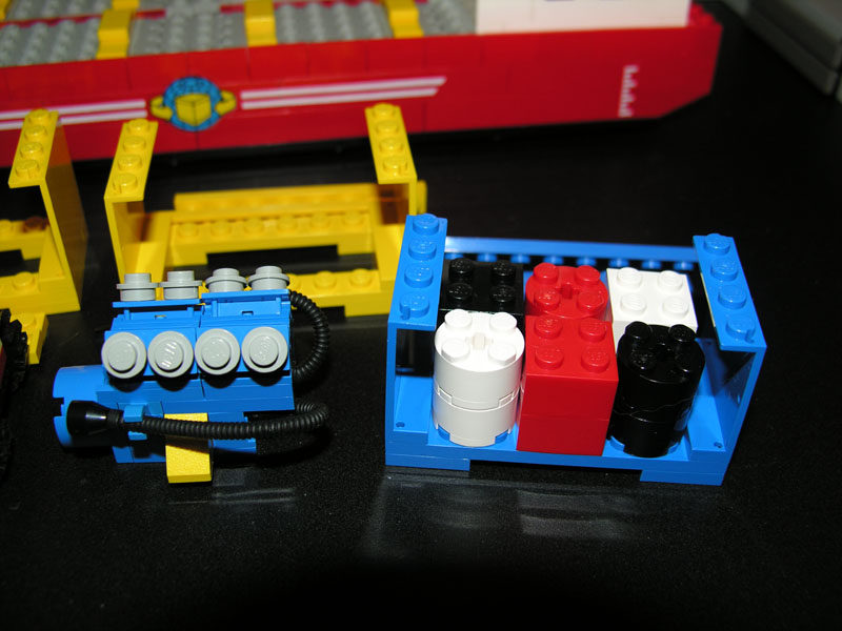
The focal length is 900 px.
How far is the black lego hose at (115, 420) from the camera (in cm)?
16.3
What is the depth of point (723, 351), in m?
0.157
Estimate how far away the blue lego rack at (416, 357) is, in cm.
17.3
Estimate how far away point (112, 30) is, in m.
0.253
